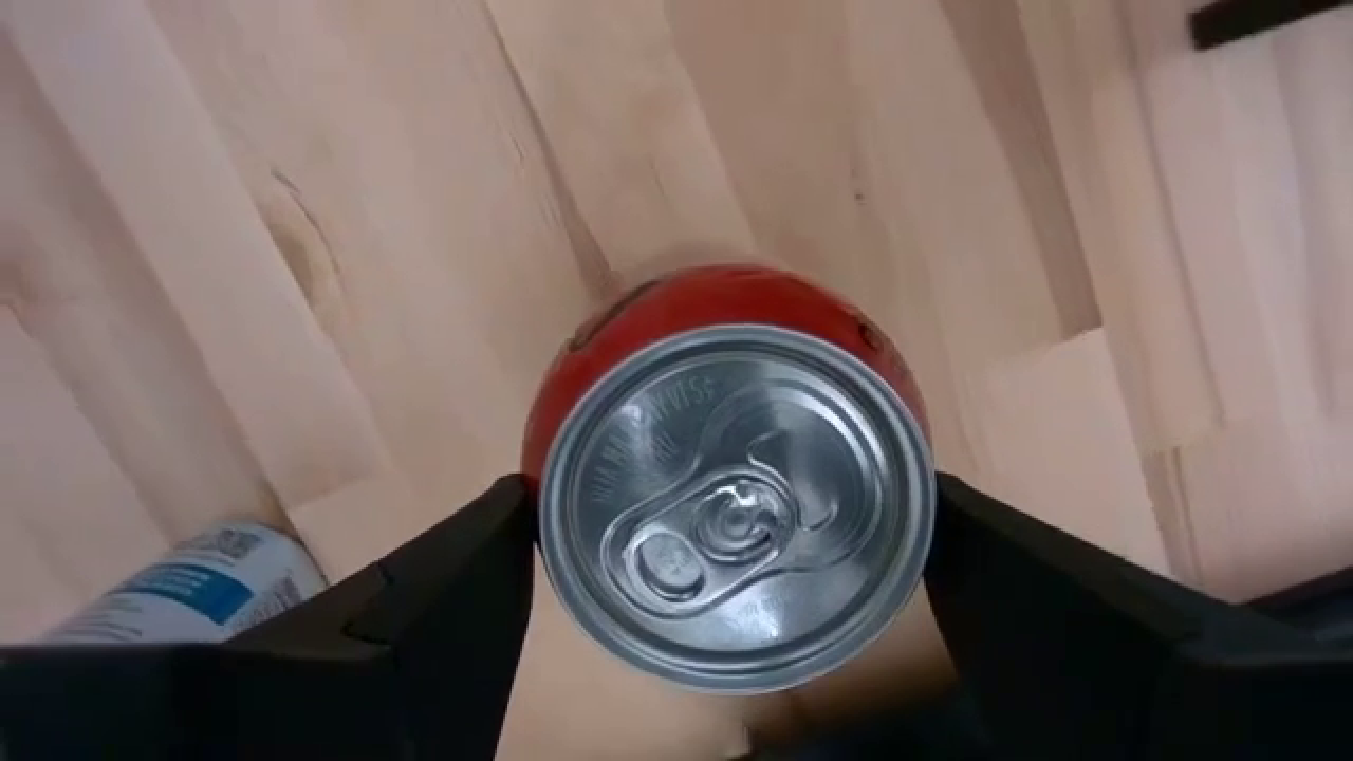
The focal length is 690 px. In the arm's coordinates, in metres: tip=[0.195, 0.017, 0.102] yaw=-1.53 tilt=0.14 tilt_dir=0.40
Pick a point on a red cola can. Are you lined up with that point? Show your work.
Red cola can: at (730, 497)
Going straight down, the gripper lands at: (740, 501)
Error right in the picture ≈ -0.002 m
Error up in the picture ≈ 0.006 m
Picture right, in the arm's axes = (cos(yaw), sin(yaw)) = (cos(-1.53), sin(-1.53)) = (0.041, -0.999)
Picture up, in the arm's axes = (-sin(yaw), cos(yaw)) = (0.999, 0.041)
Move = error right × picture right + error up × picture up = -0.002 × (0.041, -0.999) + 0.006 × (0.999, 0.041) = (0.006, 0.002) m
Target = tip + move = (0.195, 0.017) + (0.006, 0.002) = (0.201, 0.019) m
Length of the move = √(0.006² + 0.002²) = 0.006 m
Lined up (within 0.02 m)? 0.006 < 0.02, so yes
